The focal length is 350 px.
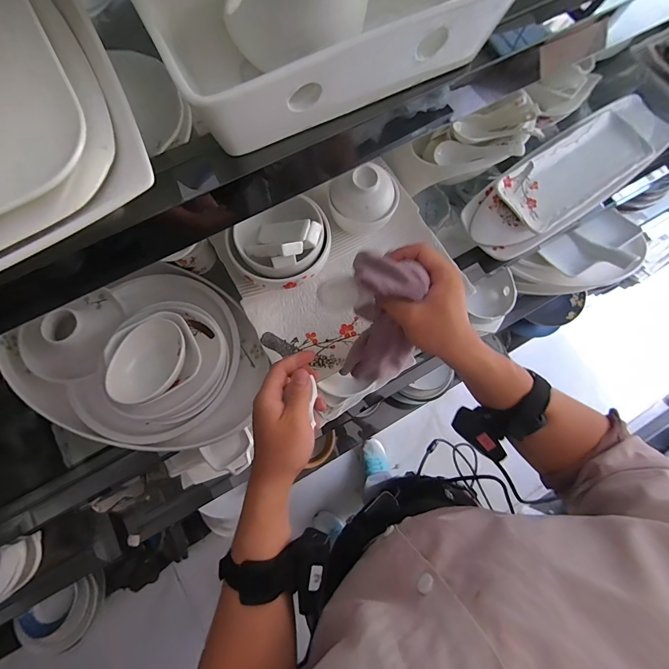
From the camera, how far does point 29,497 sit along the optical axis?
2.187 feet

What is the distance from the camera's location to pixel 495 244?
1.970ft

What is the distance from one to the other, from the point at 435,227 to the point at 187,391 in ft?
2.351

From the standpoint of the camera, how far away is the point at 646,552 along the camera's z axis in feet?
0.751

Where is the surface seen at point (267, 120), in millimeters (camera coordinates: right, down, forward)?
(-46, -145, 235)

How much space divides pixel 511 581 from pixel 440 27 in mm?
379

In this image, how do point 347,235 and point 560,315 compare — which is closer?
point 347,235

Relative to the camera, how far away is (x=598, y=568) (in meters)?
0.229

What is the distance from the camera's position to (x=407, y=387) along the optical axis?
3.927 ft

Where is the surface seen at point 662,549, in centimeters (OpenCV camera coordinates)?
(21.5, 14.1, 22.8)

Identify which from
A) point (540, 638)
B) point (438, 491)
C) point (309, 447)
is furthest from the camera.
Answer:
point (438, 491)

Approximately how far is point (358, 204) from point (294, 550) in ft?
1.454

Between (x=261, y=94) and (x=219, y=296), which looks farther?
(x=219, y=296)

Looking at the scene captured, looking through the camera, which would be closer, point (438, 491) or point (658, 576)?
point (658, 576)

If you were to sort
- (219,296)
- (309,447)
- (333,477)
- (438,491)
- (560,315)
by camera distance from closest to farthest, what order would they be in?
(309,447)
(438,491)
(219,296)
(560,315)
(333,477)

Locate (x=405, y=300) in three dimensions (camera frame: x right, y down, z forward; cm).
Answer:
(7.1, -3.4, 34.5)

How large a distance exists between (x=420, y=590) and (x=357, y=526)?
0.671 ft

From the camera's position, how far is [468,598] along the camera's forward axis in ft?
0.804

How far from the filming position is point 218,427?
530mm

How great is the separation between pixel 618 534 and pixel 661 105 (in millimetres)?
907

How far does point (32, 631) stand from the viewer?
1091 millimetres

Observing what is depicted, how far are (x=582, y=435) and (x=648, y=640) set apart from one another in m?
0.230

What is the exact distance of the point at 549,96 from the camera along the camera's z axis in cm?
65.5
